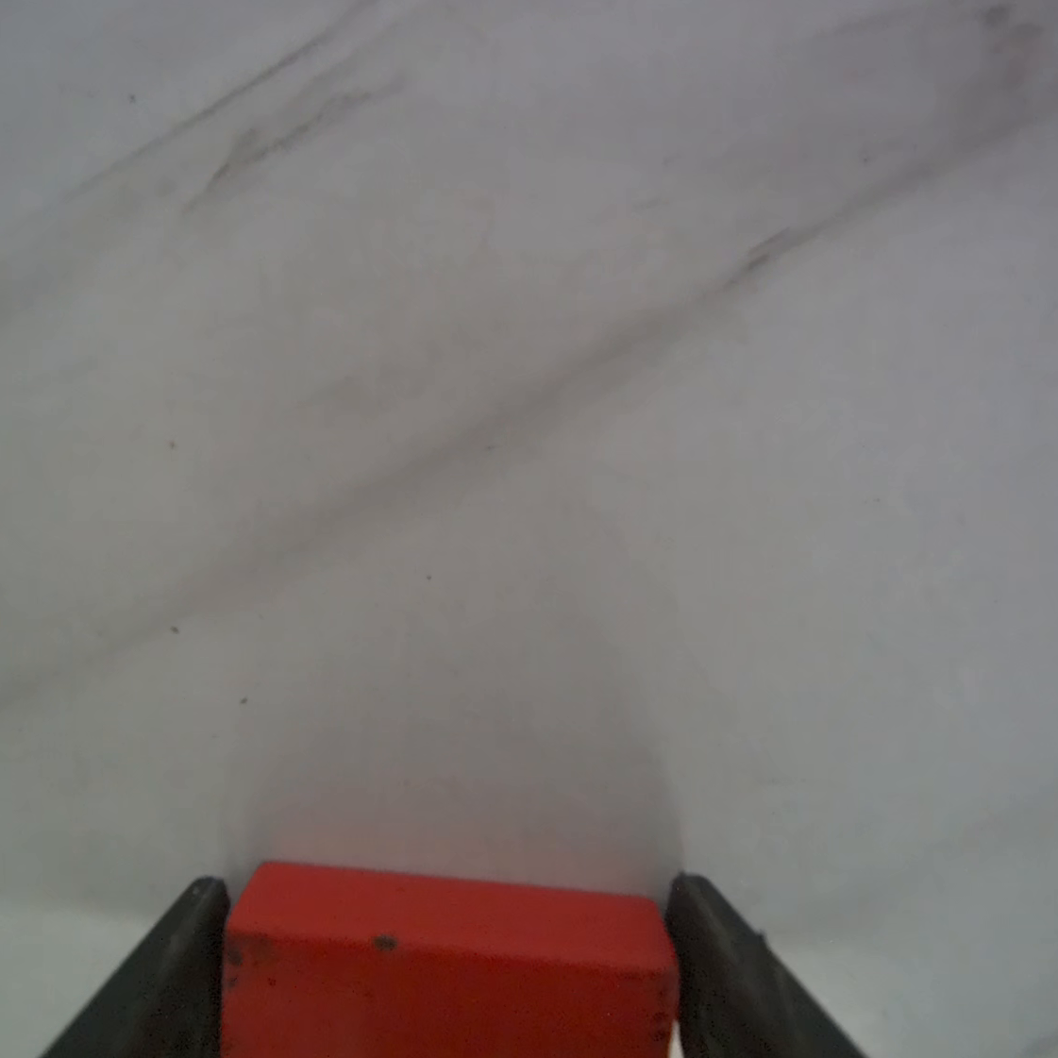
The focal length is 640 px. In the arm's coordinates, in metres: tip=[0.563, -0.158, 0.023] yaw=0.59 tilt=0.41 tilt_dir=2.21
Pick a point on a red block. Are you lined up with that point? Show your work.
Red block: pixel (445, 979)
Spot straight below the gripper: (436, 905)
Offset right in the picture ≈ 0.002 m
Offset up in the picture ≈ 0.001 m
Picture right, in the arm's axes = (cos(yaw), sin(yaw)) = (cos(0.59), sin(0.59)) = (0.831, 0.556)
Picture up, in the arm's axes = (-sin(yaw), cos(yaw)) = (-0.556, 0.831)
Move = offset right * picture right + offset up * picture up = 0.002 * (0.831, 0.556) + 0.001 * (-0.556, 0.831) = (0.001, 0.002) m
Goal = tip + move = (0.563, -0.158) + (0.001, 0.002) = (0.564, -0.156) m
Distance to move = sqrt(0.001^2 + 0.002^2) = 0.002 m
Lined up (within 0.02 m)? 0.002 < 0.02, so yes
